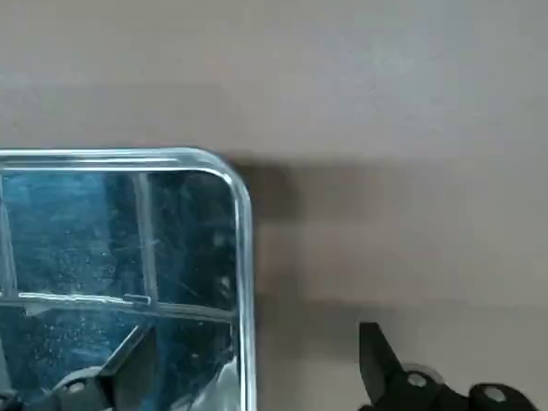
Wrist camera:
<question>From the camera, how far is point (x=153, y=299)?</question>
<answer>19.2 cm from the camera.</answer>
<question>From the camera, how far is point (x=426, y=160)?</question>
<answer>16.1 cm from the camera.</answer>
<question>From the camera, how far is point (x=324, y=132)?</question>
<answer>16.6 cm from the camera.</answer>
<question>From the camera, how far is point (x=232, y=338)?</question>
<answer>18.7 cm from the camera.</answer>
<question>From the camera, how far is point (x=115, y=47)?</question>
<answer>17.3 cm from the camera.</answer>
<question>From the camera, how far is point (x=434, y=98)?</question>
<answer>15.6 cm from the camera.</answer>
